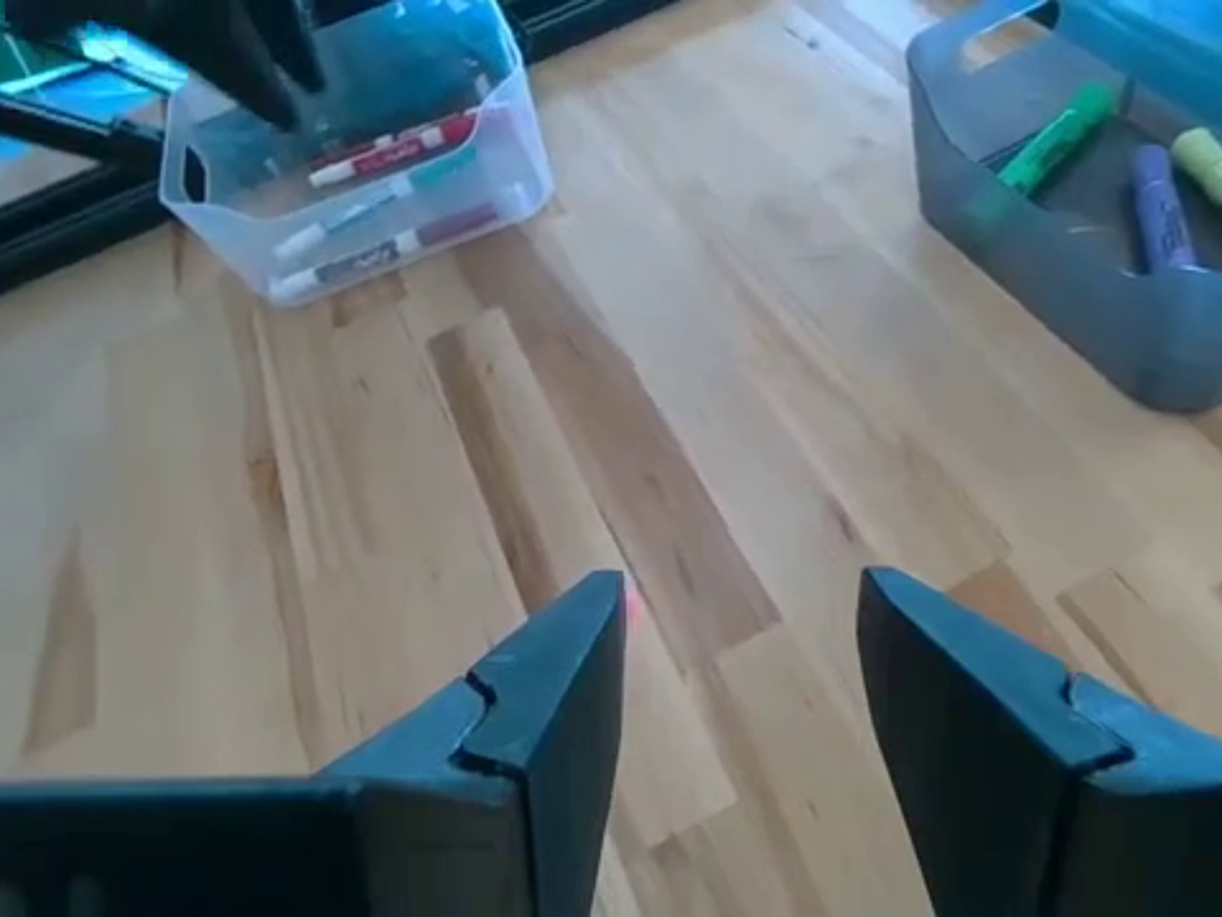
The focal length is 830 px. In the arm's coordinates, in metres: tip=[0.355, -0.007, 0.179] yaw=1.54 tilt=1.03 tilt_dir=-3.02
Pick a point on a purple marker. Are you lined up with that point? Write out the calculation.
Purple marker: at (1162, 227)
Where the gripper would land if lowered vertically: (854, 885)
Offset right in the image ~ 0.163 m
Offset up in the image ~ 0.246 m
Image right, in the arm's axes = (cos(yaw), sin(yaw)) = (cos(1.54), sin(1.54)) = (0.031, 1.000)
Image up, in the arm's axes = (-sin(yaw), cos(yaw)) = (-1.000, 0.031)
Move = offset right * image right + offset up * image up = 0.163 * (0.031, 1.000) + 0.246 * (-1.000, 0.031) = (-0.241, 0.171) m
Goal = tip + move = (0.355, -0.007) + (-0.241, 0.171) = (0.114, 0.164) m
Length of the move = sqrt((-0.241)**2 + 0.171**2) = 0.296 m
Lined up (within 0.02 m)? 0.296 >= 0.02, so no
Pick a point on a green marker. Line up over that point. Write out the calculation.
Green marker: at (1090, 110)
Where the gripper would land if lowered vertically: (854, 885)
Offset right in the image ~ 0.162 m
Offset up in the image ~ 0.340 m
Image right, in the arm's axes = (cos(yaw), sin(yaw)) = (cos(1.54), sin(1.54)) = (0.031, 1.000)
Image up, in the arm's axes = (-sin(yaw), cos(yaw)) = (-1.000, 0.031)
Move = offset right * image right + offset up * image up = 0.162 * (0.031, 1.000) + 0.340 * (-1.000, 0.031) = (-0.335, 0.173) m
Goal = tip + move = (0.355, -0.007) + (-0.335, 0.173) = (0.020, 0.166) m
Length of the move = sqrt((-0.335)**2 + 0.173**2) = 0.377 m
Lined up before moving (within 0.02 m)? 0.377 >= 0.02, so no
